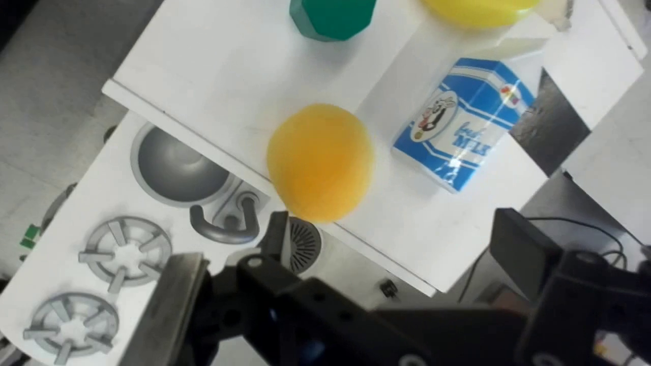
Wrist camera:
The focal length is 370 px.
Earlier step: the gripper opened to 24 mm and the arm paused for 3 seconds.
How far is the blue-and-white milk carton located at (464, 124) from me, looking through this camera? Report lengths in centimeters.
22 centimeters
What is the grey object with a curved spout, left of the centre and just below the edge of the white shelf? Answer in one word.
Faucet
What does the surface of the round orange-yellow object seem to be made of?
Soft, fuzzy fabric
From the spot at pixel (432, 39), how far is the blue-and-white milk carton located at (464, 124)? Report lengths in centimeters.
6 centimeters
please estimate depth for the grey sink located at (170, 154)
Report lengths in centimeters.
63 centimeters
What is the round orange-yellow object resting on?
The round orange-yellow object is resting on a white shelf-like surface.
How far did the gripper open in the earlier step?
24 mm
